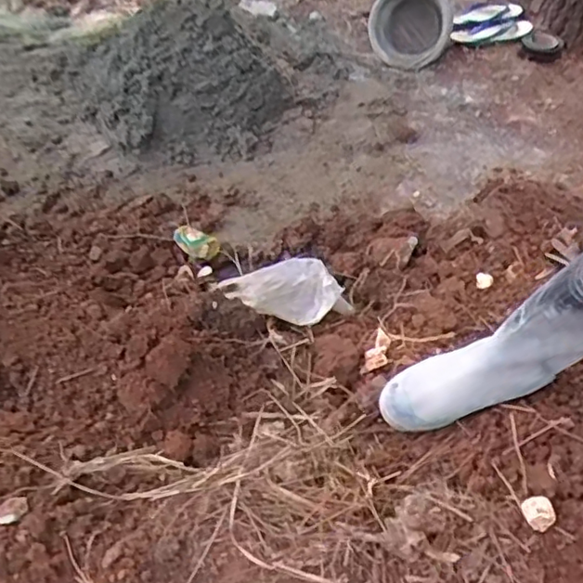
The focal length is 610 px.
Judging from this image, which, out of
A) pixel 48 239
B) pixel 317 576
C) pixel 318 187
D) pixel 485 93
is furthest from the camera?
pixel 485 93

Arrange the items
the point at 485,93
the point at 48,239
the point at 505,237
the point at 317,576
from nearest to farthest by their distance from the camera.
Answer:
the point at 317,576 → the point at 505,237 → the point at 48,239 → the point at 485,93

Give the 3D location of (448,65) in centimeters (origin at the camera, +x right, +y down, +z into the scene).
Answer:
(50.9, -73.1, 197.0)

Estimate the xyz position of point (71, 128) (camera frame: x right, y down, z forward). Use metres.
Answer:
(-0.637, -0.472, 1.766)

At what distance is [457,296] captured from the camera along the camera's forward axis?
1.115 meters

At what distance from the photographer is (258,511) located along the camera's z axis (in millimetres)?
652

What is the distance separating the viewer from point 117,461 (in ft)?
2.481

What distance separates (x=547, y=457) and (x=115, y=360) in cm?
60.1

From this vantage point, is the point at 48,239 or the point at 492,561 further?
the point at 48,239

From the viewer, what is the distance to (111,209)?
1.558m

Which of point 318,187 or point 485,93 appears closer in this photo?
point 318,187

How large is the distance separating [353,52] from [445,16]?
0.317 meters

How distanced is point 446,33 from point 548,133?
53.3cm

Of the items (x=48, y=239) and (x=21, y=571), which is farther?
(x=48, y=239)

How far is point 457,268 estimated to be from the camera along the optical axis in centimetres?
122.4

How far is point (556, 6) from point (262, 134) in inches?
43.55

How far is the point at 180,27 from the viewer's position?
5.488 ft

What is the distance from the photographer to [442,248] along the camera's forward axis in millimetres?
1278

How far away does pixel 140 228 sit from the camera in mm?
1426

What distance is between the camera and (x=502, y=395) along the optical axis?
84.8 cm

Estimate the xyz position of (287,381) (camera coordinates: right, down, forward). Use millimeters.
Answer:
(-7, 142, 968)

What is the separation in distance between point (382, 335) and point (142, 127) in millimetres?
992

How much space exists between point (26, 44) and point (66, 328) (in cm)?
180.5
